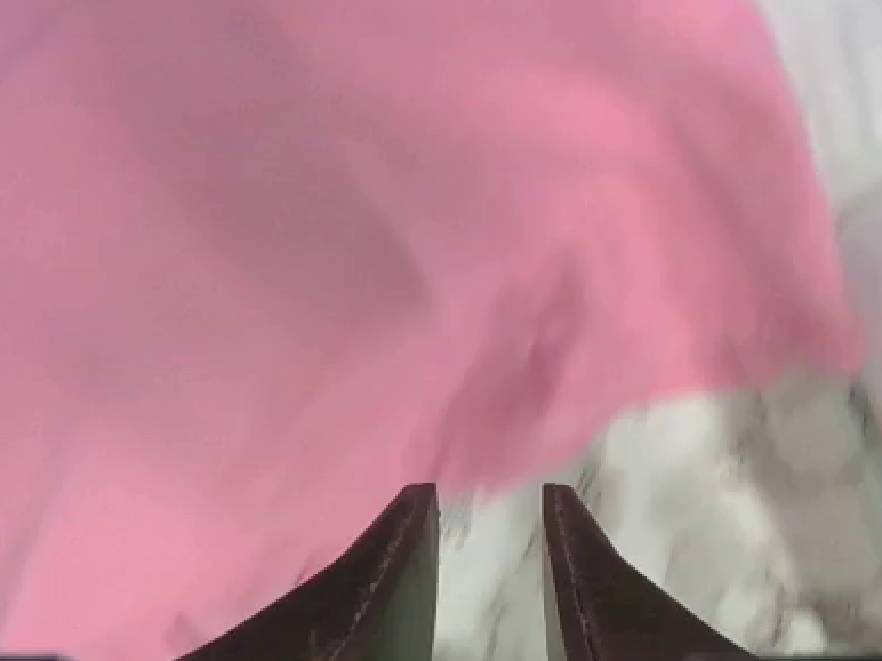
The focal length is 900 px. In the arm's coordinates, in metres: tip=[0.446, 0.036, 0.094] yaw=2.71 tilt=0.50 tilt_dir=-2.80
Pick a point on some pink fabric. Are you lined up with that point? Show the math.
Pink fabric: pixel (257, 181)
Going straight down, the gripper lands at: (393, 346)
Gap right in the image ≈ -0.024 m
Gap up in the image ≈ 0.040 m
Image right, in the arm's axes = (cos(yaw), sin(yaw)) = (cos(2.71), sin(2.71)) = (-0.908, 0.418)
Image up, in the arm's axes = (-sin(yaw), cos(yaw)) = (-0.418, -0.908)
Move = gap right · image right + gap up · image up = -0.024 · (-0.908, 0.418) + 0.040 · (-0.418, -0.908) = (0.005, -0.046) m
New position = tip + move = (0.446, 0.036) + (0.005, -0.046) = (0.451, -0.010) m
Distance to move = √(0.005² + (-0.046)²) = 0.046 m
Lined up (within 0.02 m)? 0.046 ≥ 0.02, so no
